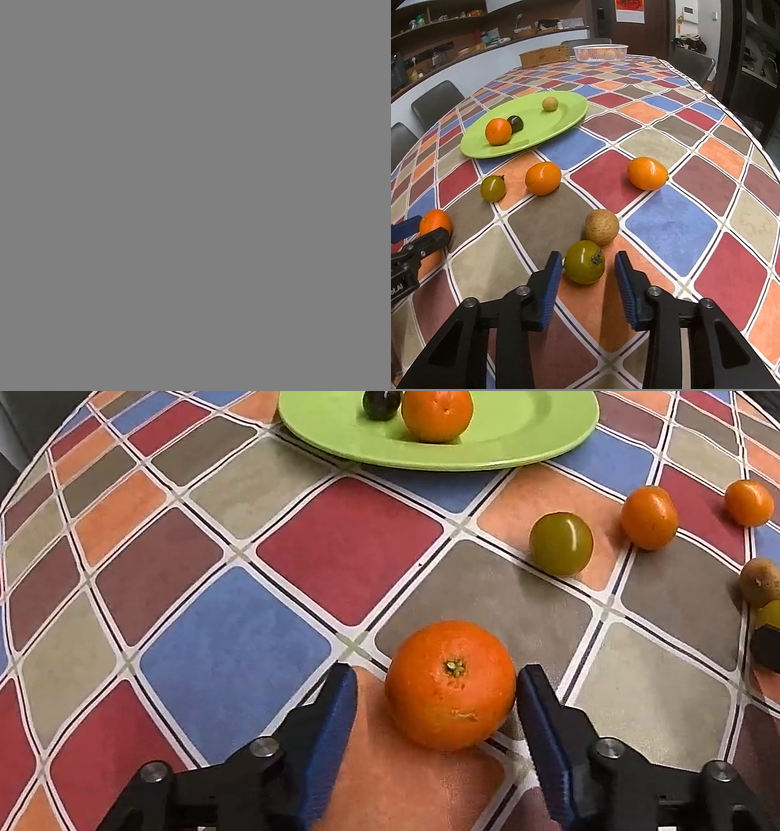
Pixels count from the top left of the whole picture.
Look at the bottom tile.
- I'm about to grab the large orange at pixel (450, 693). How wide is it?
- 0.038 meters
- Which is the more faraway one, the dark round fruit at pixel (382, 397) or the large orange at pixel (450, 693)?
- The dark round fruit
